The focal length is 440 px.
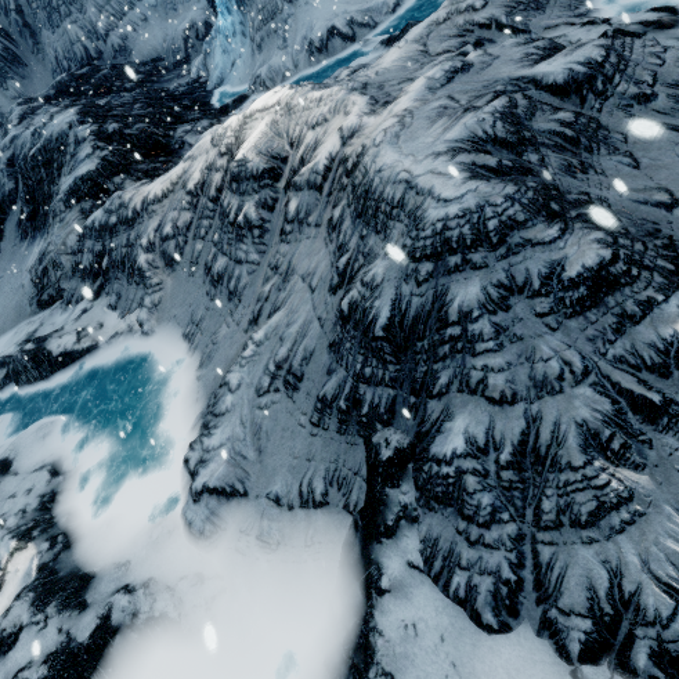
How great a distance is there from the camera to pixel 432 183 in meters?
3.60

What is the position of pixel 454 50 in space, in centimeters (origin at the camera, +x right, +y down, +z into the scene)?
(176, -444, 712)

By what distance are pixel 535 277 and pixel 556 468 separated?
1.25 metres

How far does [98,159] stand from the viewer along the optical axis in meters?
11.1

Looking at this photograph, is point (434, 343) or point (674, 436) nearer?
point (674, 436)

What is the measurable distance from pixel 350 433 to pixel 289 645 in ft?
5.87

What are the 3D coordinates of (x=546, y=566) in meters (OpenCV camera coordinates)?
(1.26, 1.39, 2.65)

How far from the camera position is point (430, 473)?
3.14 m

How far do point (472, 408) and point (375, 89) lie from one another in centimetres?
484

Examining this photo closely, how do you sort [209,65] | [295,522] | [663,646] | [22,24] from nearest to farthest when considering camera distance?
[663,646]
[295,522]
[209,65]
[22,24]

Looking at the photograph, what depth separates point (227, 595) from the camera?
3.95 metres

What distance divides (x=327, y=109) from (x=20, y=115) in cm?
1875

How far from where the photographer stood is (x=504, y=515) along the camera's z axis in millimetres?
2820

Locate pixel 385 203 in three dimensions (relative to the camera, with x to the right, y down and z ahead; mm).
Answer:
(393, -1170, 3936)

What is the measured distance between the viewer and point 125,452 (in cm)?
626

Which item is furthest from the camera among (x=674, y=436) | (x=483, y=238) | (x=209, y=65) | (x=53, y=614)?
(x=209, y=65)

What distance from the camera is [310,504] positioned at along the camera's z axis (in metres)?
3.92

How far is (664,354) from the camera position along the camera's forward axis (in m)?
2.75

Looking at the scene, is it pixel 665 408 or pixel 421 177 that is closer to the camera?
pixel 665 408

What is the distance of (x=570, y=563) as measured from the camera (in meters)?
2.59

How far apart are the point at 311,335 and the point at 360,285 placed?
34.9 inches

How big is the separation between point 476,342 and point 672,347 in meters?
1.14

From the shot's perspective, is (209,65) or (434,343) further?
(209,65)
